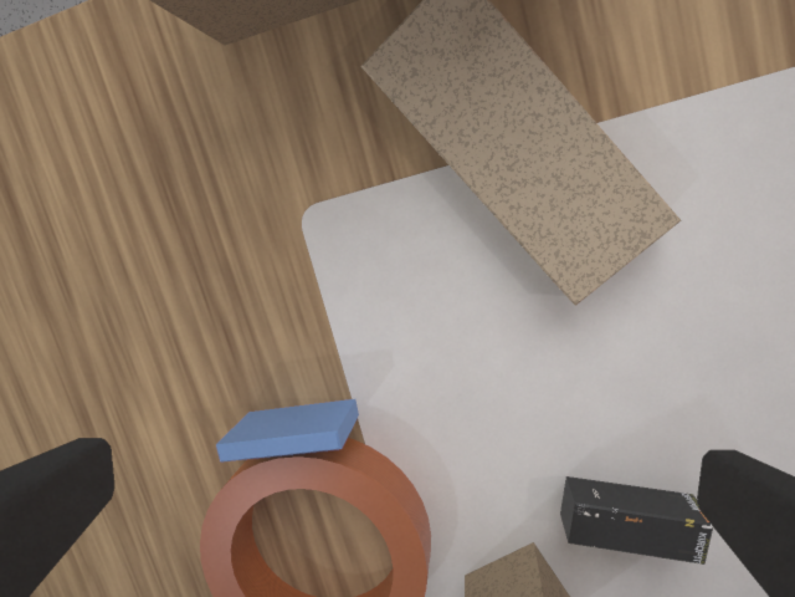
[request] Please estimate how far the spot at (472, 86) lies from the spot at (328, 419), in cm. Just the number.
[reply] 14
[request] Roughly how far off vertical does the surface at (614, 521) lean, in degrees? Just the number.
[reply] 90
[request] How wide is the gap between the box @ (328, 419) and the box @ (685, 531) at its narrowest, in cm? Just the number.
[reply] 10
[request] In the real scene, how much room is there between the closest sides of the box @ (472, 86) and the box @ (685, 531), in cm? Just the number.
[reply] 8
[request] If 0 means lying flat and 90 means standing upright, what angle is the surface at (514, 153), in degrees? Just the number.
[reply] 0
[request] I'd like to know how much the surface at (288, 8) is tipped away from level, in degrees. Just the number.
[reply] 90
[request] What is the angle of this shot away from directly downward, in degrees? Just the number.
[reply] 14
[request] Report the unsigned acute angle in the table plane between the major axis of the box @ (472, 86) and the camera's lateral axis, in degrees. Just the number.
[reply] 47
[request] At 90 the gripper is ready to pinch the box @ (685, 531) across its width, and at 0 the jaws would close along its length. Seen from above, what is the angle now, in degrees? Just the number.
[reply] 4
